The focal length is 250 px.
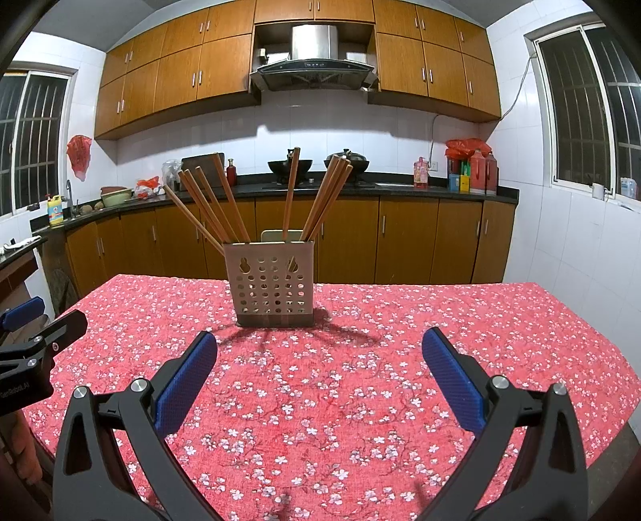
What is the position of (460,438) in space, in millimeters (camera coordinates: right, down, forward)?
(146, 186, 176)

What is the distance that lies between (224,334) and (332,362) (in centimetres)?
17.7

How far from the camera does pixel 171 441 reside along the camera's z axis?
170mm

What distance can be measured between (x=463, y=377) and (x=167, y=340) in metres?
0.40

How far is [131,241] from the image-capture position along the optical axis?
1.49m

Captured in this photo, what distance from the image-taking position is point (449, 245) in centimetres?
156.2

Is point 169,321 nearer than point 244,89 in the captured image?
Yes

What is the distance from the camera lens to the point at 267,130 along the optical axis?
5.926 feet

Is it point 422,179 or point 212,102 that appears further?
point 422,179

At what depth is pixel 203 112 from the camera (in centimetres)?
166.5

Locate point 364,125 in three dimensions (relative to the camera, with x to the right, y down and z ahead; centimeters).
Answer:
(36.9, -111.1, 180.6)

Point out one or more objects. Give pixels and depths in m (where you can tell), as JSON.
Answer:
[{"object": "red tablecloth", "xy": [361, 385], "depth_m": 0.271}, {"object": "steel range hood", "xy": [315, 64], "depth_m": 1.266}, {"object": "splayed chopsticks", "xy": [231, 195]}, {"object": "light perforated holder", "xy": [271, 283], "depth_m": 0.360}]

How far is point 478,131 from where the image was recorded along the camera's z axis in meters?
1.78

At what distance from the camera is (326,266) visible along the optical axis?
159.6cm

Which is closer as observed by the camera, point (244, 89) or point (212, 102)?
point (244, 89)

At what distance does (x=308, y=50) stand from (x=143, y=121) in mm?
1481

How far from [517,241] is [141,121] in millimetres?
3246

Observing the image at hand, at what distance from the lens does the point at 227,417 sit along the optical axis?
21.7cm
